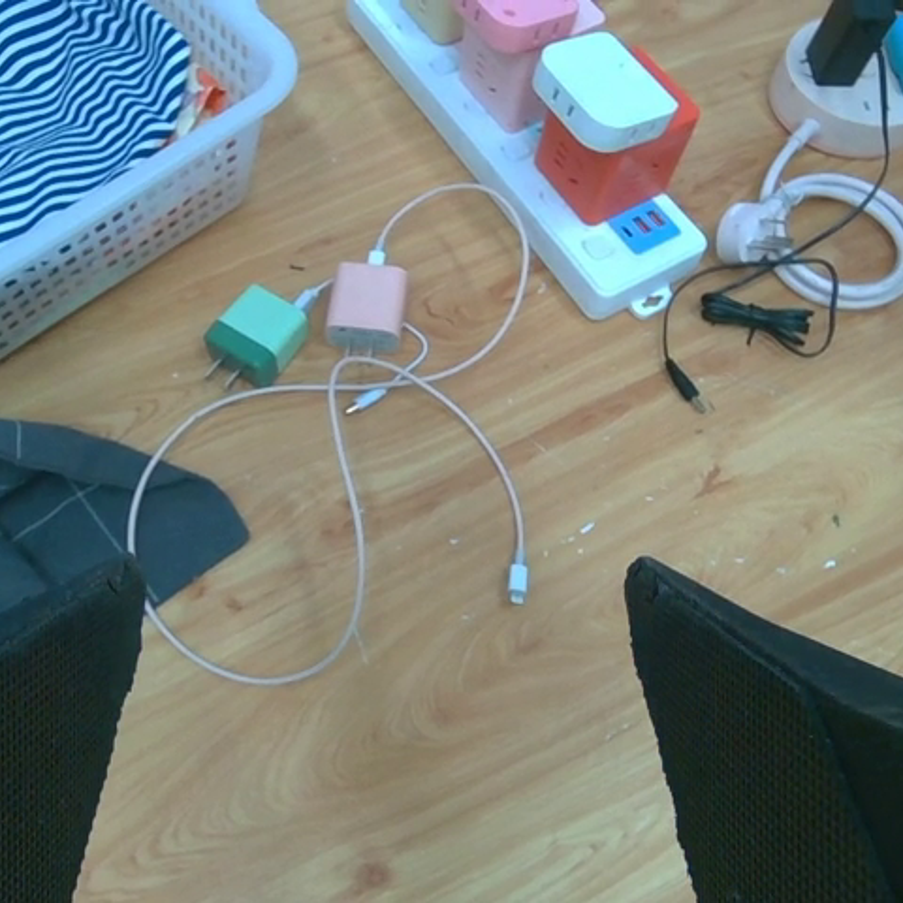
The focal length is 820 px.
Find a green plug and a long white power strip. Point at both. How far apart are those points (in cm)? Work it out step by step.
Green plug: pixel (254, 337), depth ~ 44.3 cm
Long white power strip: pixel (616, 277), depth ~ 45.5 cm
Offset across the image ~ 20.4 cm
Depth offset = 45.5 - 44.3 = 1.2 cm
Straight-line distance = sqrt(offset across the image**2 + depth offset**2) = sqrt(20.4**2 + 1.2**2) = 20.4 cm
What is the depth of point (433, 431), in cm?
44.9
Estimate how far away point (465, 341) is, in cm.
47.3
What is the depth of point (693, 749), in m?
0.11
